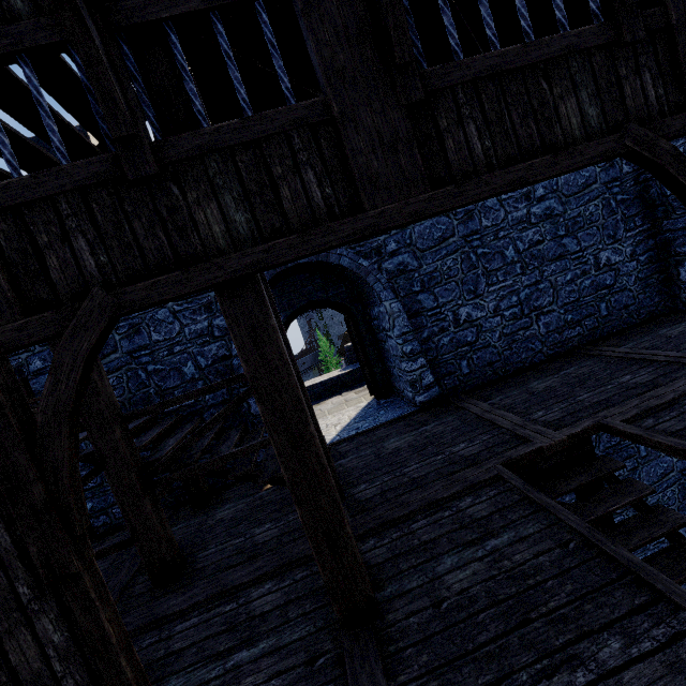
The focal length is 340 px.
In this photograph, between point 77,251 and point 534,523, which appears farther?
point 534,523

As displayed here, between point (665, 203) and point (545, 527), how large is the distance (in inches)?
322

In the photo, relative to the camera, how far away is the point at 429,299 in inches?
283

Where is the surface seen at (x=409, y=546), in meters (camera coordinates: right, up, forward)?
(0.70, -2.11, 3.57)

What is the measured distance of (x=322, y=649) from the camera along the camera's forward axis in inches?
110

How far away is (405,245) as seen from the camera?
706 cm

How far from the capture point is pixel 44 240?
91.9 inches

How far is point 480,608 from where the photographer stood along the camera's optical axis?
2.68m

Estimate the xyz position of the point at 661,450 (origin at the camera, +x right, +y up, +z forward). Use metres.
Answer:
(3.55, -1.20, 3.82)

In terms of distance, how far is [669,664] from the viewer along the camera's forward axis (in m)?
1.99

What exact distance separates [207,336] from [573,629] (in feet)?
20.8

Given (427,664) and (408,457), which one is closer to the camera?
(427,664)

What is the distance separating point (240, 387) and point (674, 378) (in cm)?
698

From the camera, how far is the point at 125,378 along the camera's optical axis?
6.46m

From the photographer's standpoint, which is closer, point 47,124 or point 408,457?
point 47,124

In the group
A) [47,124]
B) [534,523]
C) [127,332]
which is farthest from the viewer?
[127,332]

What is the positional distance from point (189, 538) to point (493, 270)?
7.50 metres

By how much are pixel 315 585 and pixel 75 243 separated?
3.68 meters

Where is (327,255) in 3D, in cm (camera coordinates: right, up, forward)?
(-31, 172, 676)

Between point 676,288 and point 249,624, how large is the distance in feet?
34.0

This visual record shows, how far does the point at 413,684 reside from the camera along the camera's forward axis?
232 cm

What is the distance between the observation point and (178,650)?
3283mm

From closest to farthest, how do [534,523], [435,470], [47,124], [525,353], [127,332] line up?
[47,124] → [534,523] → [435,470] → [127,332] → [525,353]
